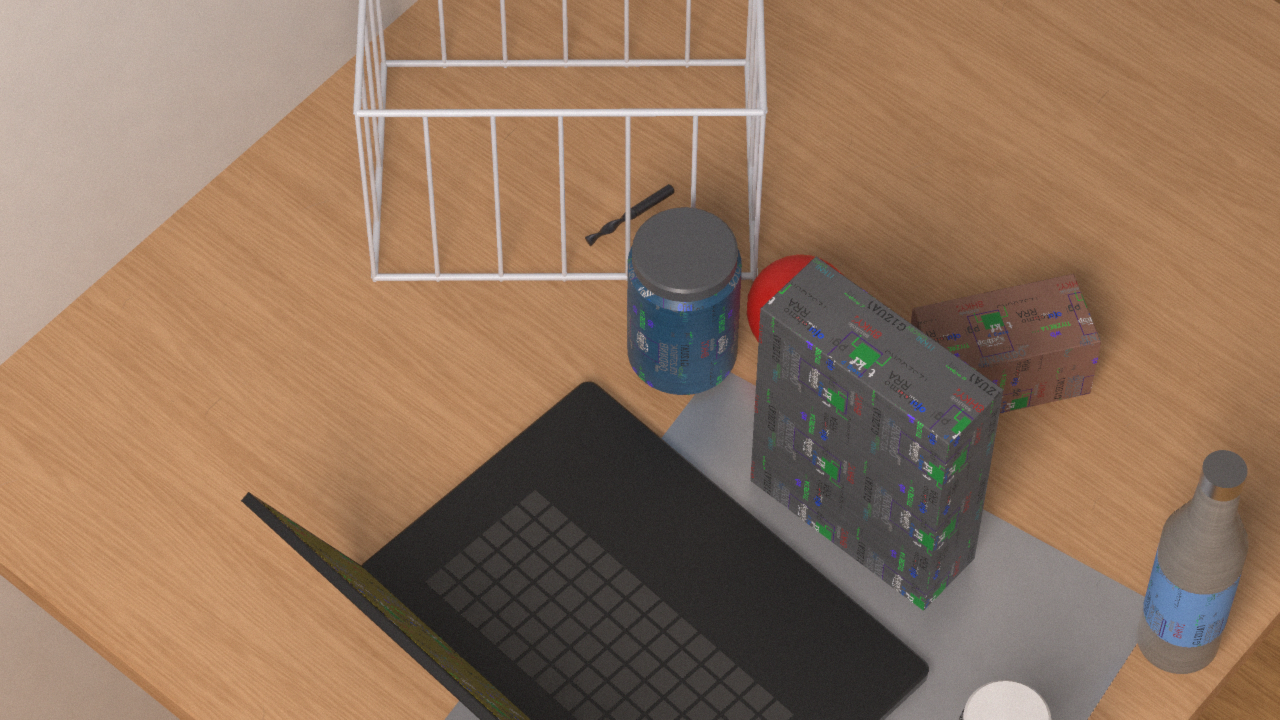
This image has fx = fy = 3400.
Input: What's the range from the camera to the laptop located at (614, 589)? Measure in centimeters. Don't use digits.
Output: two hundred forty-seven centimetres
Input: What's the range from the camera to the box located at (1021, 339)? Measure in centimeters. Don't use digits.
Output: two hundred fifty-two centimetres
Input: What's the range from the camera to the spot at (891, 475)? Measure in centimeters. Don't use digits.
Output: two hundred thirty-seven centimetres
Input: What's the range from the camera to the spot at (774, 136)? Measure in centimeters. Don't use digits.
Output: two hundred seventy-two centimetres
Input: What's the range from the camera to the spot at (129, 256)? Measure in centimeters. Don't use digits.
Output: two hundred sixty-five centimetres
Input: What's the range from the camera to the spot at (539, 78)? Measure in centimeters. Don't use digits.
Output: two hundred seventy-five centimetres
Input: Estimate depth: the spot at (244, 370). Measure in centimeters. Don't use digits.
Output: two hundred fifty-nine centimetres
